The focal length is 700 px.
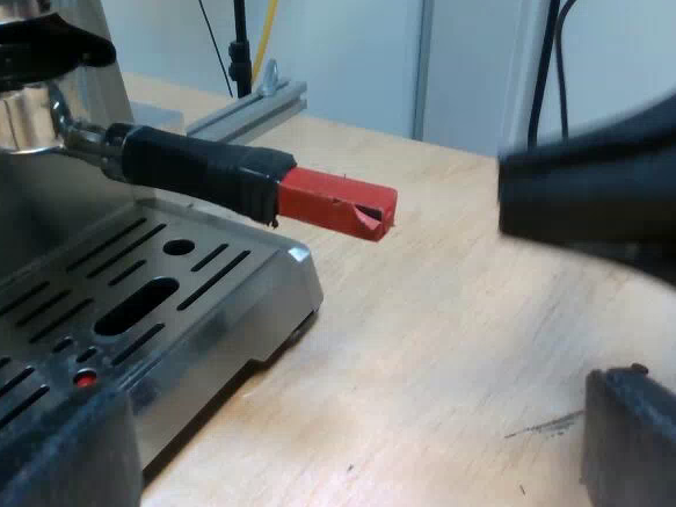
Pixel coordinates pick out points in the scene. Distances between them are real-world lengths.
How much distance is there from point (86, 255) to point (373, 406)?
0.188m

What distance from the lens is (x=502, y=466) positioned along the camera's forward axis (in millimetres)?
355

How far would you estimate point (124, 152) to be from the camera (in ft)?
0.988

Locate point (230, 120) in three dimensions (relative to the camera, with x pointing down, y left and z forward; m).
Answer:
(-0.127, 0.103, 0.675)

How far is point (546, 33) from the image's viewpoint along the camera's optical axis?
1.243 m

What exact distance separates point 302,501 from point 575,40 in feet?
3.648

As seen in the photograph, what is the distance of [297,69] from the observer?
1.346 m

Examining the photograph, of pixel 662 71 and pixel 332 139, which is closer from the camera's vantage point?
pixel 332 139

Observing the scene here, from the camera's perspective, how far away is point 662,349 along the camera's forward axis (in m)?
0.434

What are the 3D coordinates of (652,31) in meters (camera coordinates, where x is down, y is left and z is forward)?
(-0.357, -0.507, 1.156)

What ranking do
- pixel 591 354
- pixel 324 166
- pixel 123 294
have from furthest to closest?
pixel 324 166 > pixel 591 354 > pixel 123 294

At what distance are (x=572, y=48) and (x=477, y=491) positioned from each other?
1.076 m

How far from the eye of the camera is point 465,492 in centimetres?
34.2

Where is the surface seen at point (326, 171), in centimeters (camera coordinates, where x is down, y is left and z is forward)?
(-7.5, 1.1, 64.1)

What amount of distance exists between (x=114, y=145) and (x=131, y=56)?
1126 millimetres

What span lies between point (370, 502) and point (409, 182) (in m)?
0.344

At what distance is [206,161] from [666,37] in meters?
1.079

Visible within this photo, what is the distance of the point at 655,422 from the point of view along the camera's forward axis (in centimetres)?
9.6

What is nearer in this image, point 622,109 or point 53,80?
point 53,80

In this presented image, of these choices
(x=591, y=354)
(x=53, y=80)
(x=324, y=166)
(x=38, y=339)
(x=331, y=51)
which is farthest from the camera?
(x=331, y=51)

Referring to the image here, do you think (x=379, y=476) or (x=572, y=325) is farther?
(x=572, y=325)

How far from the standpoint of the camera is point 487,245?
537 mm

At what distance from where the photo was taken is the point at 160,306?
37.0 centimetres
